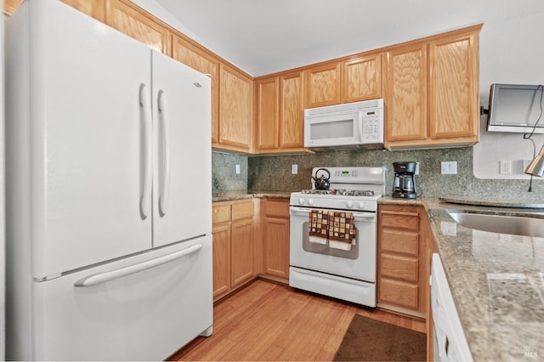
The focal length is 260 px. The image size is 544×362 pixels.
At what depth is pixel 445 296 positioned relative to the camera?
1.70 feet

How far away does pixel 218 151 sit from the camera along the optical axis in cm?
291

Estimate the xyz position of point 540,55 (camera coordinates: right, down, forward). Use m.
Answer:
(2.18, -1.02, 2.09)

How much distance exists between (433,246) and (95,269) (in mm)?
1422

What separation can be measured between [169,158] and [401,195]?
1878 millimetres

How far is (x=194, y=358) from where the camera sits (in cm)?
155

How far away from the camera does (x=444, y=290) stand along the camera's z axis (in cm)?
55

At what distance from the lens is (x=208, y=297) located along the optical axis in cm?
172

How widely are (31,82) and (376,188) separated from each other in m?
2.51

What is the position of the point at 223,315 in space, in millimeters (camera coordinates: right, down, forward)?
(-379, 1063, 2033)

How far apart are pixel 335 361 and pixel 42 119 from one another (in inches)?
74.0

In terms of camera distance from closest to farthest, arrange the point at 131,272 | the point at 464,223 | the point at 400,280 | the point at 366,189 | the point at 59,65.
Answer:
the point at 59,65, the point at 131,272, the point at 464,223, the point at 400,280, the point at 366,189

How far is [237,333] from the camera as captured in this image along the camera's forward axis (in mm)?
1804

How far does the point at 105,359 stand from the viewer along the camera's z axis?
3.82 ft

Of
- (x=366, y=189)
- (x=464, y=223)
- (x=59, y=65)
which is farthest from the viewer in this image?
(x=366, y=189)

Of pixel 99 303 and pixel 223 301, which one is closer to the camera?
pixel 99 303

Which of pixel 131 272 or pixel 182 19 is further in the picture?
pixel 182 19

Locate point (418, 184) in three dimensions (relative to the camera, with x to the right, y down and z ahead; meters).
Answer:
(1.40, 0.04, 2.46)

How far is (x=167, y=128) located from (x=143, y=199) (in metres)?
0.40

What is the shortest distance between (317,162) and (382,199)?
1010 millimetres

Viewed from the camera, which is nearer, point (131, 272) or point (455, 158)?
point (131, 272)

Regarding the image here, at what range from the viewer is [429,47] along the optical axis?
2.20 meters

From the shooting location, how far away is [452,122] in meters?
2.14
